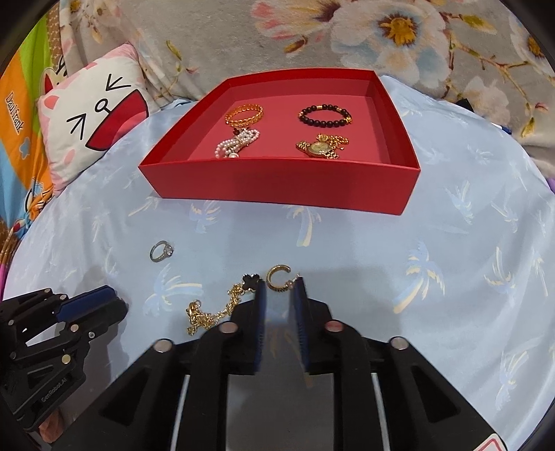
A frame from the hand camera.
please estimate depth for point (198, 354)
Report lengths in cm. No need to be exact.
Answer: 6
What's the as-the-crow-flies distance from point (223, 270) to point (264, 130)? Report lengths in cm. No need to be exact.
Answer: 19
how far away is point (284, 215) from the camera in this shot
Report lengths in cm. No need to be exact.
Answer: 17
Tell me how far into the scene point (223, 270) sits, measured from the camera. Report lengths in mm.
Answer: 144
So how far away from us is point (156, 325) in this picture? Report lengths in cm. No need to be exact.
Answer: 12
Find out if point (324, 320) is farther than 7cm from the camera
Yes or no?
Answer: yes
